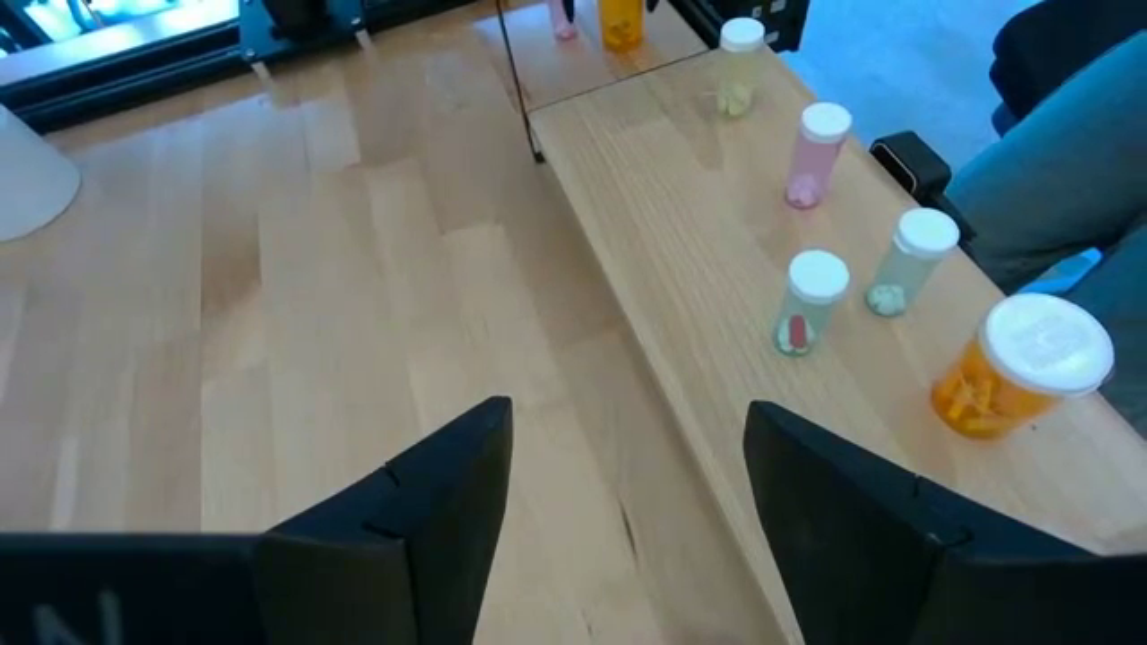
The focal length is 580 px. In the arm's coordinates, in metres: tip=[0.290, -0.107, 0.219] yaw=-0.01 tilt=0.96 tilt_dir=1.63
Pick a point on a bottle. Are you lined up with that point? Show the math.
Bottle: at (925, 239)
Spot straight below the gripper: (645, 617)
Offset right in the picture ~ 0.142 m
Offset up in the picture ~ 0.140 m
Picture right, in the arm's axes = (cos(yaw), sin(yaw)) = (cos(-0.01), sin(-0.01)) = (1.000, -0.010)
Picture up, in the arm's axes = (-sin(yaw), cos(yaw)) = (0.010, 1.000)
Move = offset right * picture right + offset up * picture up = 0.142 * (1.000, -0.010) + 0.140 * (0.010, 1.000) = (0.143, 0.139) m
New position = tip + move = (0.290, -0.107) + (0.143, 0.139) = (0.433, 0.032) m
Distance to move = sqrt(0.143**2 + 0.139**2) = 0.199 m
Lined up (within 0.02 m)? 0.199 >= 0.02, so no
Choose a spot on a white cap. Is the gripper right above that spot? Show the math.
White cap: at (1045, 343)
Spot straight below the gripper: (645, 617)
Offset right in the picture ~ 0.167 m
Offset up in the picture ~ 0.080 m
Picture right, in the arm's axes = (cos(yaw), sin(yaw)) = (cos(-0.01), sin(-0.01)) = (1.000, -0.010)
Picture up, in the arm's axes = (-sin(yaw), cos(yaw)) = (0.010, 1.000)
Move = offset right * picture right + offset up * picture up = 0.167 * (1.000, -0.010) + 0.080 * (0.010, 1.000) = (0.168, 0.078) m
New position = tip + move = (0.290, -0.107) + (0.168, 0.078) = (0.458, -0.029) m
Distance to move = sqrt(0.168**2 + 0.078**2) = 0.185 m
Lined up (within 0.02 m)? 0.185 >= 0.02, so no
